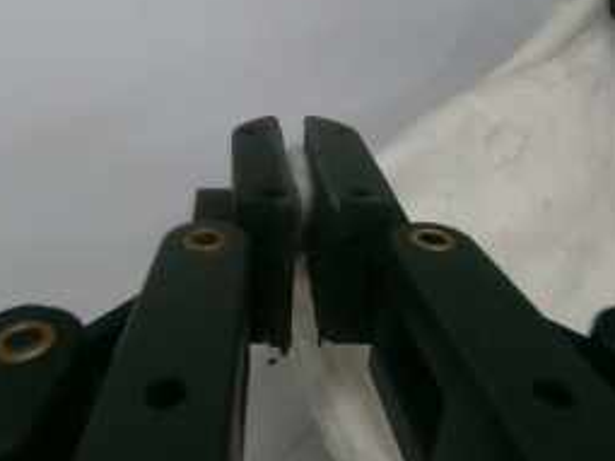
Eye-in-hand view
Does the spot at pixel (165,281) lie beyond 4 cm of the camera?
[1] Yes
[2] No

1

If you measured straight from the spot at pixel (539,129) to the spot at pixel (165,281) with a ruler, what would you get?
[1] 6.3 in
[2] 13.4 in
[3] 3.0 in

1

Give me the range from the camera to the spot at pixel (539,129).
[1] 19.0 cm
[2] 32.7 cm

1

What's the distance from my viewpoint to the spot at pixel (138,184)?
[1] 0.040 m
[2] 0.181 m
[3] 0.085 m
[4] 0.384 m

2

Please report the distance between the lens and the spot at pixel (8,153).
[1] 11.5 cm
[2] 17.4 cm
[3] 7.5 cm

2

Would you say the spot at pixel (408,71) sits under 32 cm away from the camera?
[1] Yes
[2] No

1

